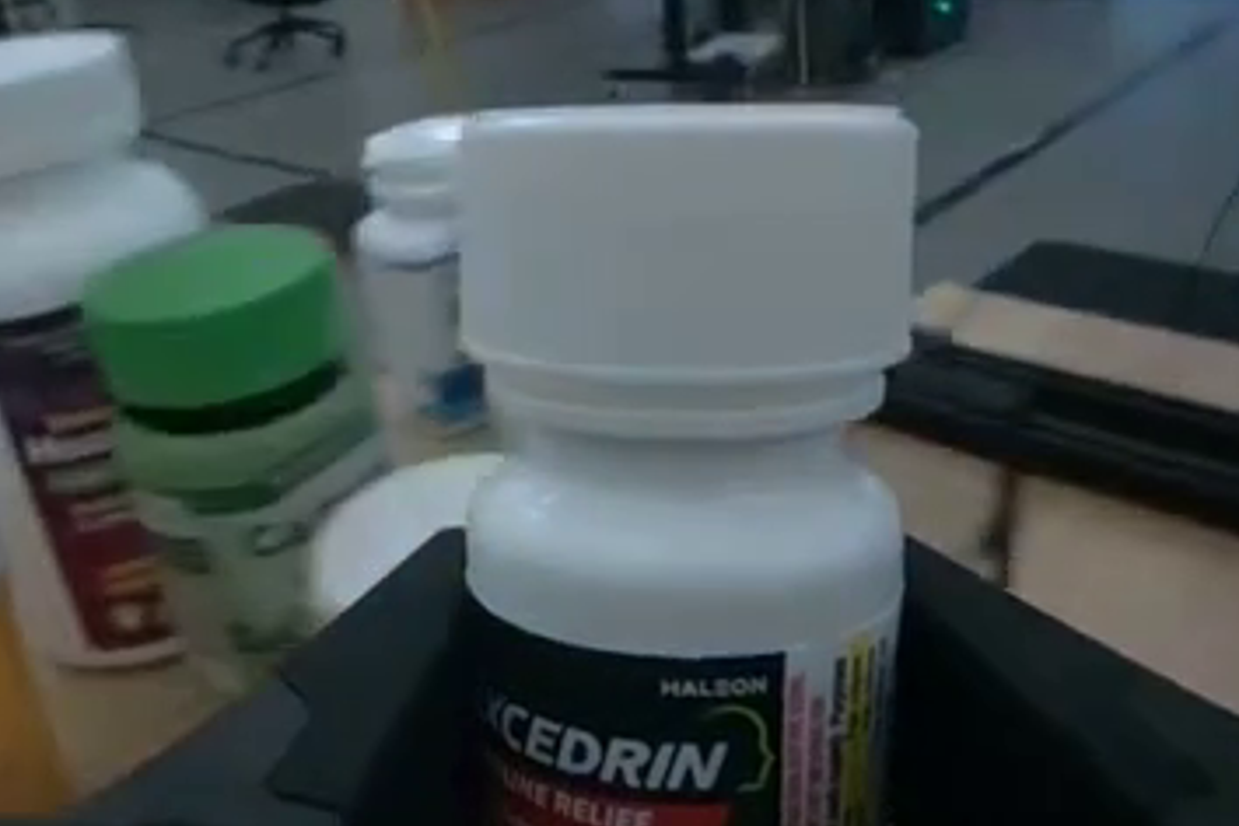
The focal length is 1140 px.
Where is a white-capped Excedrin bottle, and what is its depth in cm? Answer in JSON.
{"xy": [673, 554], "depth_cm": 7.8}
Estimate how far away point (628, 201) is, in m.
0.073
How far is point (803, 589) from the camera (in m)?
0.078
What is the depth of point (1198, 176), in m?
3.200
